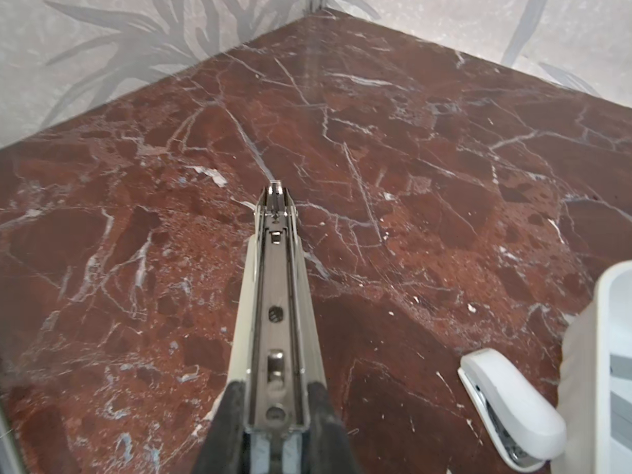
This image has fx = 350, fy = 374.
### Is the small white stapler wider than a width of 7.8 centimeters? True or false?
false

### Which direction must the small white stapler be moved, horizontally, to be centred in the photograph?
left

